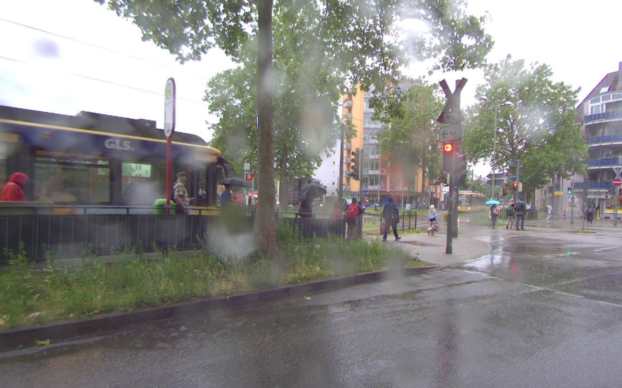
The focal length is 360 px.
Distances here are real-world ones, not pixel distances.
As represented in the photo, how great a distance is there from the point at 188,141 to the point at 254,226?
4.81 metres

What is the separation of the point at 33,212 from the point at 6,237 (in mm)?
498

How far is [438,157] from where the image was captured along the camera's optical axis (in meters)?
10.8

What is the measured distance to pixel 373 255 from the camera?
806cm

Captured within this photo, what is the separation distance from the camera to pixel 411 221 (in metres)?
18.9

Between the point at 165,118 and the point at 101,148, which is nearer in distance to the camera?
the point at 165,118

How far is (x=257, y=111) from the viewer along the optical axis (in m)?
7.14

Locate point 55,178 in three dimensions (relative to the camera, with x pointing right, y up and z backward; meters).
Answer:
(-5.84, 0.34, -8.28)

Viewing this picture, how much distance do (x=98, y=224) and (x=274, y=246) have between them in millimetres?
3193

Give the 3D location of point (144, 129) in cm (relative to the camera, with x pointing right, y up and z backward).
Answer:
(-444, 165, -966)

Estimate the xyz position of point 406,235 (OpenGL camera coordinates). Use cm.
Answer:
(387, -164, -1469)

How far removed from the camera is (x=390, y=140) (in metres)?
53.5

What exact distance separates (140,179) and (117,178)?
9.47ft

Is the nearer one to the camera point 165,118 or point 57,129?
point 165,118

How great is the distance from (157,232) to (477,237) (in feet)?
42.6

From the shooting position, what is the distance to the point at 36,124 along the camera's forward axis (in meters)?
7.99

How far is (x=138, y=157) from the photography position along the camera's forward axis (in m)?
11.4

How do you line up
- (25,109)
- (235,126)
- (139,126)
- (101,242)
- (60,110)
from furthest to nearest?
1. (235,126)
2. (139,126)
3. (60,110)
4. (25,109)
5. (101,242)

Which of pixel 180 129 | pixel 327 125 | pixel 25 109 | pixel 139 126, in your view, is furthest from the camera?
pixel 327 125

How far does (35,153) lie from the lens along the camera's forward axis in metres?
8.03

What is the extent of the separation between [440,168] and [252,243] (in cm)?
655

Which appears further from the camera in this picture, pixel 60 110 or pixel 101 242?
pixel 60 110

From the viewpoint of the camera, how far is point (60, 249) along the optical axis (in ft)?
20.0
